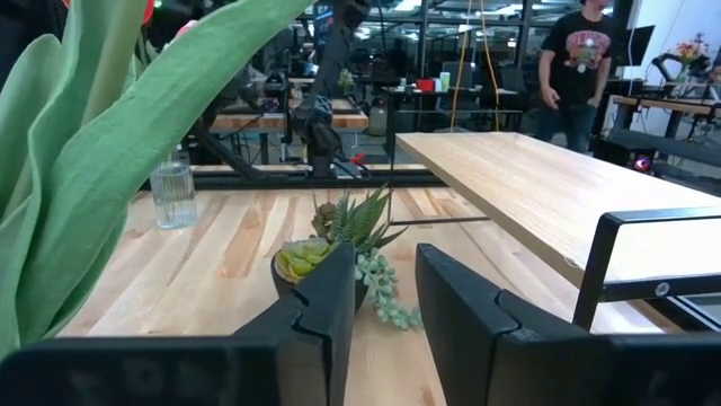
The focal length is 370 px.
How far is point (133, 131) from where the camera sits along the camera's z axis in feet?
0.224

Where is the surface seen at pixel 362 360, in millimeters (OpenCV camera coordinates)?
(3, 141, 324)

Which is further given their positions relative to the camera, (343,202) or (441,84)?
(441,84)

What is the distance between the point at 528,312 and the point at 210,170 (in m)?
0.818

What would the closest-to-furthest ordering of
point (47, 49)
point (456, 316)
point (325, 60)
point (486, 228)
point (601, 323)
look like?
point (456, 316) → point (47, 49) → point (601, 323) → point (486, 228) → point (325, 60)

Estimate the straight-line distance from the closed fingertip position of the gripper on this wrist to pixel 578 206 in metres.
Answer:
0.225

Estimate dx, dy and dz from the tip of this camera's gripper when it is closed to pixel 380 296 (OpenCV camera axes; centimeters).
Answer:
(1.0, 7.0, 23.5)

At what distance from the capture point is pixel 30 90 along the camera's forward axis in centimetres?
9.8

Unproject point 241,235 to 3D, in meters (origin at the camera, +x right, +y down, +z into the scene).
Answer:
(-0.176, 0.051, 0.552)

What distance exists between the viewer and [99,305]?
38.7cm

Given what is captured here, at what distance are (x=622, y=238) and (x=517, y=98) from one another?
12.467 ft

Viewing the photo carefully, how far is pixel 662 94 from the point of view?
317.0 cm

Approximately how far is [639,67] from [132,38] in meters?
4.311

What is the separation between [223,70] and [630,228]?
0.187 m

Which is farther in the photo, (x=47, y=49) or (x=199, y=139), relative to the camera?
(x=199, y=139)

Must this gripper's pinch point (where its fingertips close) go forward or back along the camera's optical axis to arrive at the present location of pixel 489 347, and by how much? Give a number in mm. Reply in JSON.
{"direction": "back", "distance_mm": 47}

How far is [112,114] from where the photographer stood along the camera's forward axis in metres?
0.068

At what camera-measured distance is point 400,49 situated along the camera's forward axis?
3.845 meters

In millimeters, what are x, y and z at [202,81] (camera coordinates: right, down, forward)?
(-30, -23, 69)

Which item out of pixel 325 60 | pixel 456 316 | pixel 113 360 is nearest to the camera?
pixel 113 360

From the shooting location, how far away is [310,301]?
70 millimetres

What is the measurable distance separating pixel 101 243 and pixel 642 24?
14.676 feet

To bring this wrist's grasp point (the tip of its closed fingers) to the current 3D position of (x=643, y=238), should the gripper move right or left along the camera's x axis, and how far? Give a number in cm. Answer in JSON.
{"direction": "right", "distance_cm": 12.9}

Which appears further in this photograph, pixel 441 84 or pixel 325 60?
pixel 441 84

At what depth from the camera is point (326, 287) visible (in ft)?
0.251

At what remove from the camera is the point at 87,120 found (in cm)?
7.0
